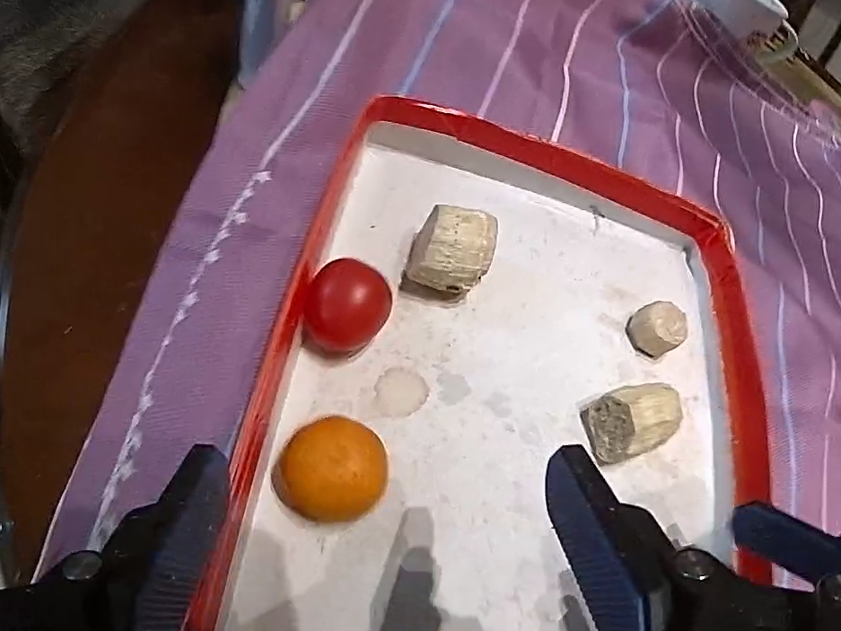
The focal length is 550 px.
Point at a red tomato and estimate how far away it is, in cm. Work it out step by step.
Location: (348, 300)
Opposite edges: (314, 341), (375, 270)
Apparent size = √((375 − 314)² + (341 − 270)²) = 94 px
Physical size ≈ 3.3 cm
Distance from the camera = focal length × physical size / apparent size = 550 × 3.3 / 94 = 19.3 cm
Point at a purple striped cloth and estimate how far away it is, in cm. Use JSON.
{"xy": [593, 32], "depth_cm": 34.7}
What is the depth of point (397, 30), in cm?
27.2
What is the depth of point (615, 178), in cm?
25.9
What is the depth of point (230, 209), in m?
0.233
